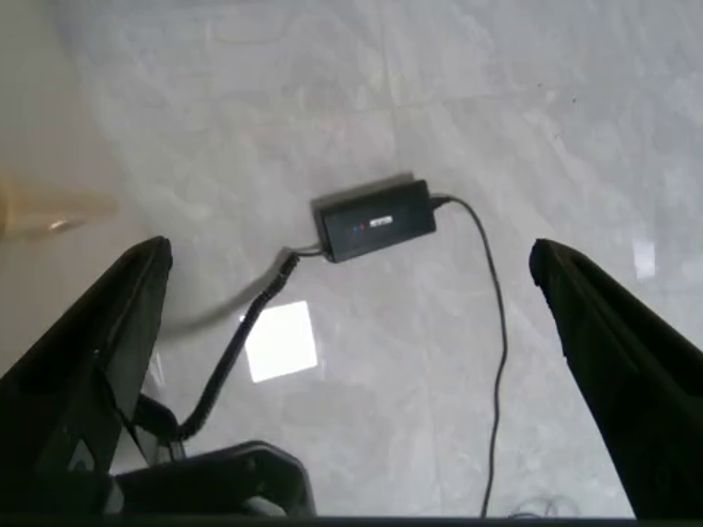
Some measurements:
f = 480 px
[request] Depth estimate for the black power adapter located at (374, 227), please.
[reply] That's 84.2 centimeters.
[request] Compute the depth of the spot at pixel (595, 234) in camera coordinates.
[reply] It's about 111.6 centimeters away.
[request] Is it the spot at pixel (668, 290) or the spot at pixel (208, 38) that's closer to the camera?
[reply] The spot at pixel (208, 38), by the look of it.
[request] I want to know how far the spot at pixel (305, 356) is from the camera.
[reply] The spot at pixel (305, 356) sits about 89.6 centimeters away.
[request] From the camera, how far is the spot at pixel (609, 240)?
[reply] 113.4 centimeters, roughly.
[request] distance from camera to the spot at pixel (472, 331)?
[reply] Somewhere near 102.1 centimeters.
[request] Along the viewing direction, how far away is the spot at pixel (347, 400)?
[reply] 95.2 centimeters or so.
